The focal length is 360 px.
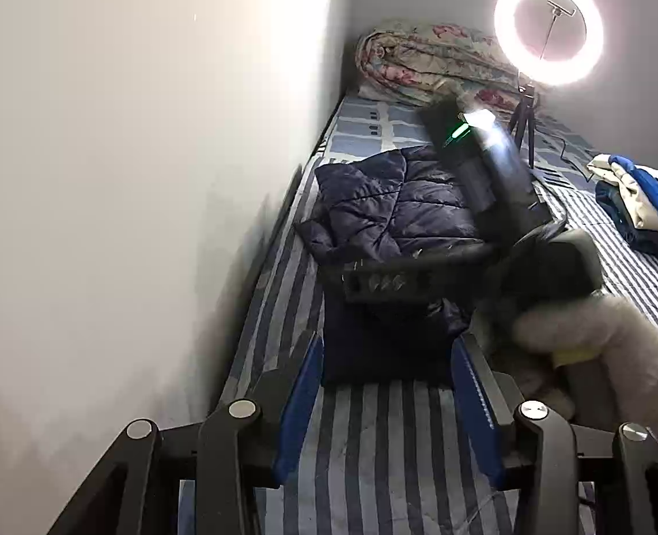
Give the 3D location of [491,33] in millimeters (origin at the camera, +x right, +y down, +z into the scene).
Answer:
(600, -916, 1053)

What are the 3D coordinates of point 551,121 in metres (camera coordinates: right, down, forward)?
(1.023, -0.685, 1.316)

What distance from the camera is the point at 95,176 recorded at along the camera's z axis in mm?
144

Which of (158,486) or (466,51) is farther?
(466,51)

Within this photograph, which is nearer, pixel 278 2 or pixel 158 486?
pixel 158 486

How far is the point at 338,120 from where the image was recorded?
931 mm

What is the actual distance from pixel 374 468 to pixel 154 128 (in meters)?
0.268

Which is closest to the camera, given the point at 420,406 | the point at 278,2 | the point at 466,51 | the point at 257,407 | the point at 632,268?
the point at 257,407

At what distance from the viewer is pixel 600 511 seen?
0.048 meters

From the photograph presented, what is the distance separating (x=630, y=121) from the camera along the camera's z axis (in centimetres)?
134.1

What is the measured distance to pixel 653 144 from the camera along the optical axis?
4.493 ft

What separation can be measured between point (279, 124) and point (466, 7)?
120.5cm

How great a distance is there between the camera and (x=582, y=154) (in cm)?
96.0

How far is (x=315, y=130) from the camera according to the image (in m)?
0.753

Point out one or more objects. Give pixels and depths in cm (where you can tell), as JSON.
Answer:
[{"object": "bed", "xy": [382, 493], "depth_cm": 20.6}, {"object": "wall", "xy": [123, 147]}]

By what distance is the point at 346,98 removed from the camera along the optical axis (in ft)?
3.783

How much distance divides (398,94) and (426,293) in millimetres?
1146

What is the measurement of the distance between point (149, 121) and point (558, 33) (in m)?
0.814
